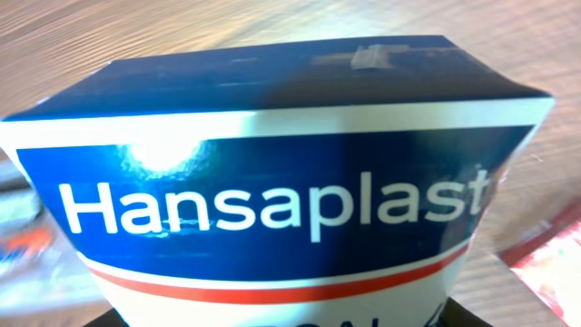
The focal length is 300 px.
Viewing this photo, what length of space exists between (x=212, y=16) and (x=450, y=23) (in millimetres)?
237

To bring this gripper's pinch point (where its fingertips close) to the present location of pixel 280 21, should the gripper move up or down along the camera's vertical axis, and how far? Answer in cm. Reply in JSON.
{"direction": "up", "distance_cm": 17.9}

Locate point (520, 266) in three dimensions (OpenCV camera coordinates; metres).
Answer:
(0.203, 0.091, 0.255)

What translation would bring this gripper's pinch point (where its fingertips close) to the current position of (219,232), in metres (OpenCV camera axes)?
(-0.011, -0.023, -0.045)

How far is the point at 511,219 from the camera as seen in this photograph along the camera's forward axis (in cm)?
27.6

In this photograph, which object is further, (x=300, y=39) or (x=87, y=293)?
(x=87, y=293)

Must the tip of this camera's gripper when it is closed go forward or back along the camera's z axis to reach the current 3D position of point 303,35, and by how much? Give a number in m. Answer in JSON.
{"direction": "forward", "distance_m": 0.203}

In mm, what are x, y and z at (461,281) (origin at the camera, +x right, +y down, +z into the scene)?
(173, 118, 290)

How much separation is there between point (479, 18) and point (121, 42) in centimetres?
37.6

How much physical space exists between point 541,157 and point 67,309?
580mm

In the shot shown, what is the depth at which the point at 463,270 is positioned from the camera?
289 mm

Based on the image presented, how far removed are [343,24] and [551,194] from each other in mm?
250

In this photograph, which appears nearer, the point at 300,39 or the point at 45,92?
the point at 300,39

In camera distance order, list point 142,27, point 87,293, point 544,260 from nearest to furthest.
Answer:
point 544,260
point 142,27
point 87,293

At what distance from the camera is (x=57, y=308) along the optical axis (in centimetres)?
39.7

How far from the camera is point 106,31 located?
342 millimetres

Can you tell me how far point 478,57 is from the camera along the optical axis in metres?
0.269

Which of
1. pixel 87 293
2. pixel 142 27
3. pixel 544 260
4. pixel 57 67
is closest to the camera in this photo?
pixel 544 260

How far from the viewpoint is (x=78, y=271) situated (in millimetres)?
384

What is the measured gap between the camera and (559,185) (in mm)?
265

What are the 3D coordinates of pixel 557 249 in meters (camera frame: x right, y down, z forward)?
(0.226, 0.073, 0.244)

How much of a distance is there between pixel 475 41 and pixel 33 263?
0.591 m

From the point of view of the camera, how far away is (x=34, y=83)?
1.213 feet

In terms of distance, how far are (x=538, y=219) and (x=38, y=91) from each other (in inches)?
22.70

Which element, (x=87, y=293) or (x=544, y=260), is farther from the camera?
(x=87, y=293)

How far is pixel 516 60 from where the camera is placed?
26.3 centimetres

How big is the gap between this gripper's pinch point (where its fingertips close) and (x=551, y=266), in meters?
0.275
